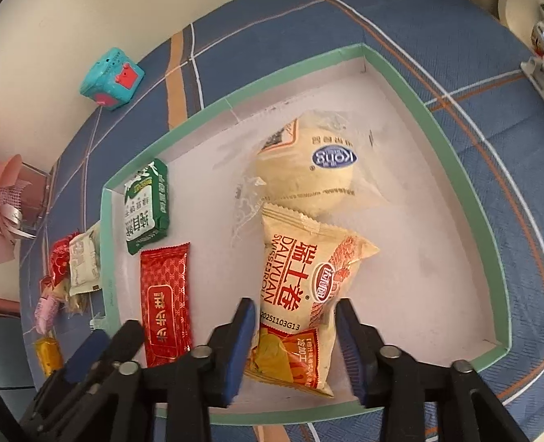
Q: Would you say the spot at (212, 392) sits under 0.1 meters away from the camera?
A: Yes.
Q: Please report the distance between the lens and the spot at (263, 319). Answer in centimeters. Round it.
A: Around 11 centimeters.
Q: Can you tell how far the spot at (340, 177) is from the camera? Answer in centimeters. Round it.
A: Estimated at 11 centimeters.
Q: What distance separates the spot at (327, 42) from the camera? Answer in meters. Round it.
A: It's about 0.20 meters away.
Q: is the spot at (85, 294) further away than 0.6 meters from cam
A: No.
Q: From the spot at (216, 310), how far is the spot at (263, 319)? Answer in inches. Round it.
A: The distance is about 3 inches.
